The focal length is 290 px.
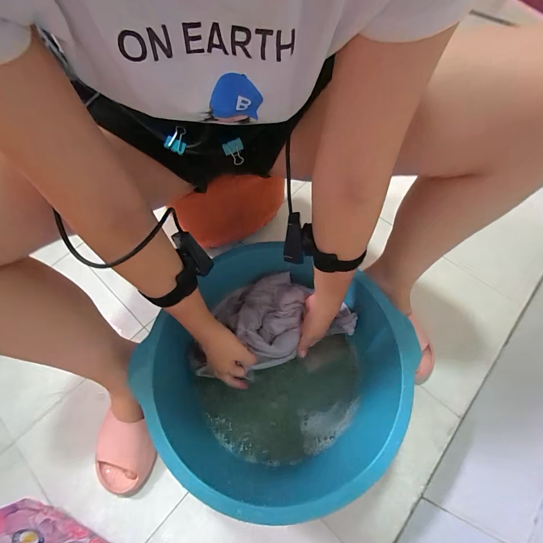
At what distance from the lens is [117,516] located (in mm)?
499

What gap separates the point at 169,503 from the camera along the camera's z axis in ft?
1.621

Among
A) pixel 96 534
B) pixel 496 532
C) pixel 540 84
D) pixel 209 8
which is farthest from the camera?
pixel 96 534

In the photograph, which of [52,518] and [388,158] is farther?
[52,518]

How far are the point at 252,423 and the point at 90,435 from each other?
314mm

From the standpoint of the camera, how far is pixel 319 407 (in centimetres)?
53.3

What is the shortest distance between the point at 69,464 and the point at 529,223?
1147mm

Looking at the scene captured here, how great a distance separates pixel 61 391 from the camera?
1.898 ft

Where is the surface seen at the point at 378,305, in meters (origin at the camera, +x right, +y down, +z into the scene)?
(0.172, 0.055, 0.469)

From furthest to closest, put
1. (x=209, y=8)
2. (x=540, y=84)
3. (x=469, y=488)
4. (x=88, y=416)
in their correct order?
(x=88, y=416), (x=469, y=488), (x=540, y=84), (x=209, y=8)

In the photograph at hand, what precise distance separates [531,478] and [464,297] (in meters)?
0.375

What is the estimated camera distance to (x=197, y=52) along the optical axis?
0.213m

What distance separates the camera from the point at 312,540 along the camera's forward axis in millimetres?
491

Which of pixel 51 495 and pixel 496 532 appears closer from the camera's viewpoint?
pixel 496 532

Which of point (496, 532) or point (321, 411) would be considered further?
point (321, 411)

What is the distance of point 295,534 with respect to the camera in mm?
497

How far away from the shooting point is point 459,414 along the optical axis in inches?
21.46

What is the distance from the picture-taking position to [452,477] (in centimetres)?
47.2

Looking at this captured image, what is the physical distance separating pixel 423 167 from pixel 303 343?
1.064 feet

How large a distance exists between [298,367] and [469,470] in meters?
0.301

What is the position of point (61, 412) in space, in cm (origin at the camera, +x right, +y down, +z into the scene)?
(-40.7, 27.2, 56.3)

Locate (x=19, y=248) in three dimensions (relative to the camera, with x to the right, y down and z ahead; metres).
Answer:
(-0.302, -0.027, 0.350)

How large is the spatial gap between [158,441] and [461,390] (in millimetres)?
542
